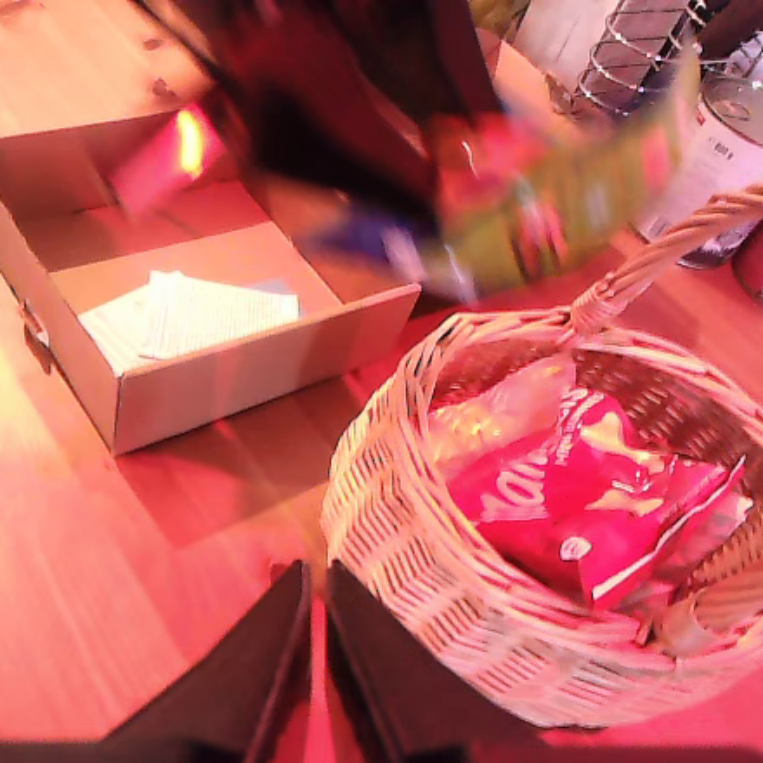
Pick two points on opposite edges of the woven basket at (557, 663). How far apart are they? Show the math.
Actual size ≈ 18.4 cm
Edge pixels: (561, 307), (729, 684)
Size in the image = √((729 − 561)² + (684 − 307)²) = 413 px
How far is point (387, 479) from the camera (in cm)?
31.8
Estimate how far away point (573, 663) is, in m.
0.286
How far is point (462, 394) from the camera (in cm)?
38.8
